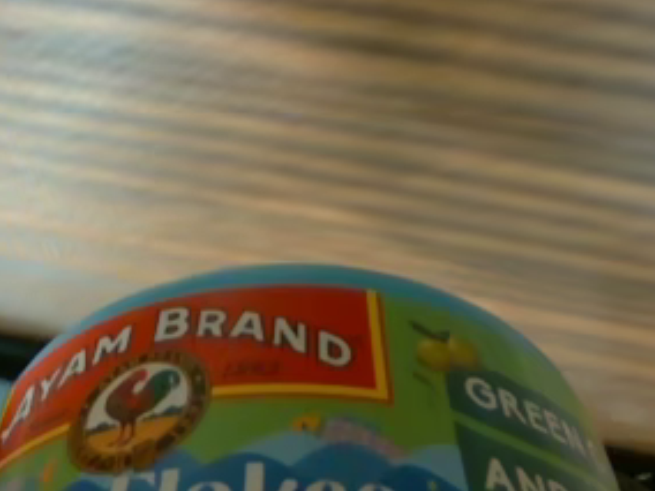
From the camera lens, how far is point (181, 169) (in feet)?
0.40

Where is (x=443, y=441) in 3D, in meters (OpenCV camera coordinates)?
(0.010, 0.016, 0.064)

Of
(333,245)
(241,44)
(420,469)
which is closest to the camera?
(420,469)

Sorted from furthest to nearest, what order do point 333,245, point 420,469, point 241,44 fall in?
point 333,245
point 241,44
point 420,469

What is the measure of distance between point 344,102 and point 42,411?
51mm

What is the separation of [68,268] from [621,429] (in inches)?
6.52

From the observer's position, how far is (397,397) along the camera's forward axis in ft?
0.22

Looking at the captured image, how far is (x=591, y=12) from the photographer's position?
0.241ft

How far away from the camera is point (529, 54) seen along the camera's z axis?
0.08m

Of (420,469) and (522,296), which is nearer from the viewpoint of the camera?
(420,469)

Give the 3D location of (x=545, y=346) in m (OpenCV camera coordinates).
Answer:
(0.048, 0.022, 0.169)

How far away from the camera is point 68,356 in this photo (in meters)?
0.07

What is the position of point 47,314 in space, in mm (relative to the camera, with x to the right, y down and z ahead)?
(-88, 22, 231)

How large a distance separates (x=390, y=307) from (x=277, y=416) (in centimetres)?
1.7

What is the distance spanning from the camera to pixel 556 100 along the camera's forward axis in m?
0.09

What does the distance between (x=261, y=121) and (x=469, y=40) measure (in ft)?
0.11

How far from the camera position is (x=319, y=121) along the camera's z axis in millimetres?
100

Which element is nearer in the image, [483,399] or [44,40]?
[483,399]

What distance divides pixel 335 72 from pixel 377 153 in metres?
0.02

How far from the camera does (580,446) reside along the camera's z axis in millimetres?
73

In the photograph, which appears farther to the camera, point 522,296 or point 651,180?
point 522,296

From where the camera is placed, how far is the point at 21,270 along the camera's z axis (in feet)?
0.63

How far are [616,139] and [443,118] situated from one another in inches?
0.82
